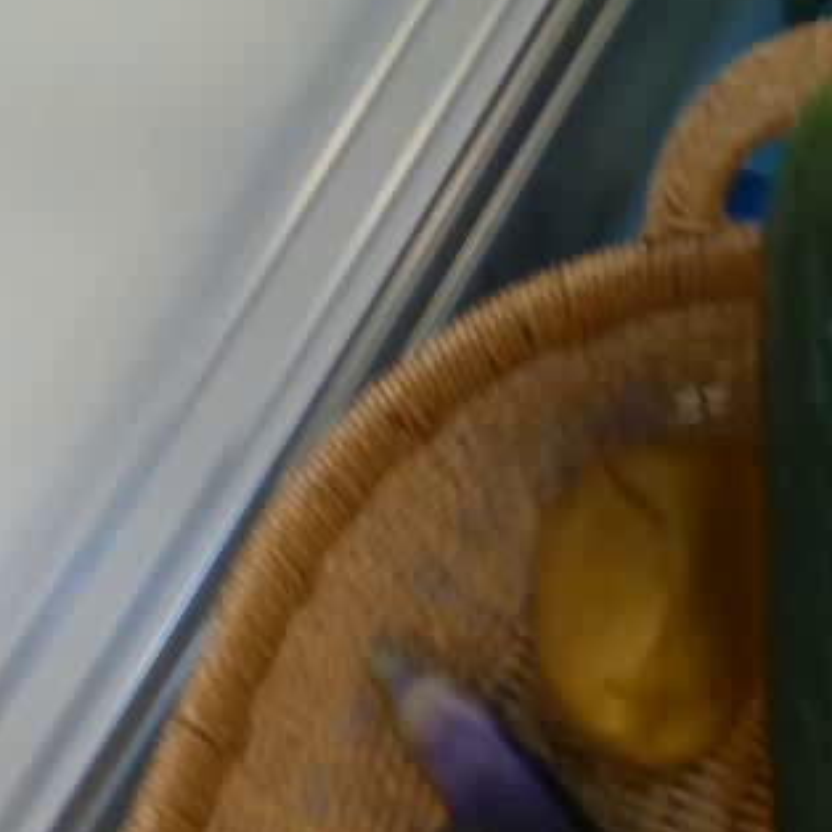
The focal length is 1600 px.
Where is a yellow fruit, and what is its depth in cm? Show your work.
Position in the image: (650, 568)
Endpoints: (646, 446), (646, 764)
Apparent size = 764 - 446 = 318 px
Actual size ≈ 7.9 cm
Distance from the camera = focal length * actual size / apparent size = 1600 * 7.9 / 318 = 39.7 cm
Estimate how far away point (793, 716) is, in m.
0.323
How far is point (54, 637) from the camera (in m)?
0.510
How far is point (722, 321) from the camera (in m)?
0.411
